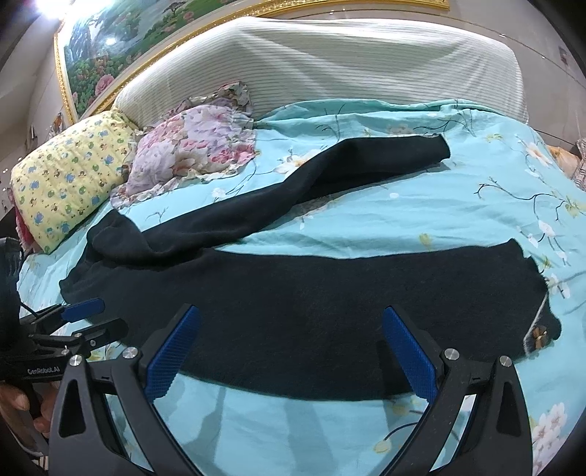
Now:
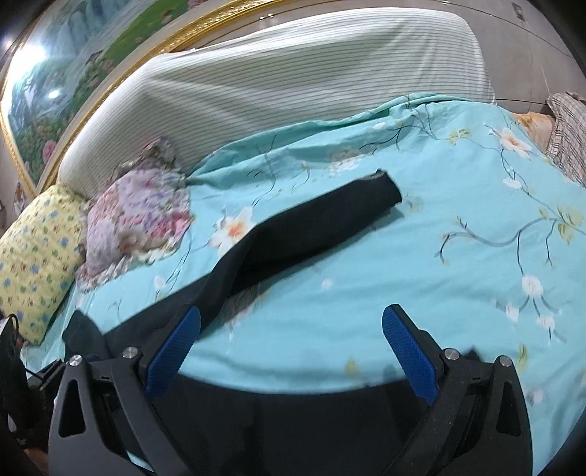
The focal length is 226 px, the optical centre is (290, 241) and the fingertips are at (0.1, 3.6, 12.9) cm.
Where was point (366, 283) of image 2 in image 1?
[425, 197]
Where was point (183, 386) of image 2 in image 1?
[247, 261]
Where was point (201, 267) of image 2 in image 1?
[269, 182]
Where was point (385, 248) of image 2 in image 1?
[436, 182]
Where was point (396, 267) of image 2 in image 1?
[446, 193]
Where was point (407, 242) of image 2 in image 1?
[453, 182]
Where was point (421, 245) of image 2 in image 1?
[463, 185]
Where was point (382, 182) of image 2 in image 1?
[437, 140]
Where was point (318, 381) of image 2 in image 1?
[395, 249]
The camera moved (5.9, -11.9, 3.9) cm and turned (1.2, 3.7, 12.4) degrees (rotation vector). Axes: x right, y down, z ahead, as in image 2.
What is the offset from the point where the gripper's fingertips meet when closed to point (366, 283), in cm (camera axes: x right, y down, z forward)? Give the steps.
Match in image 1: (425, 197)
Lens distortion: too large to triangulate
Depth by eye ≈ 20.5 cm
Right of the camera ≈ 7.3 cm
Down from the camera ≈ 4.1 cm
Offset = (right, down, depth) - fingertips = (7.3, 4.1, 20.5) - (0.1, 3.6, 12.9) = (7.2, 0.5, 7.6) cm
Between the fingers? no
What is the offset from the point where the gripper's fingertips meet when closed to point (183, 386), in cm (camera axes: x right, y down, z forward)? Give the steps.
Match in image 1: (247, 261)
Lens distortion: too large to triangulate
Depth by eye ≈ 18.7 cm
Right of the camera ≈ -11.6 cm
Down from the camera ≈ 15.8 cm
Offset = (right, down, depth) - fingertips = (-11.6, 15.8, 18.7) - (0.1, 3.6, 12.9) = (-11.7, 12.2, 5.8) cm
Between the fingers? no
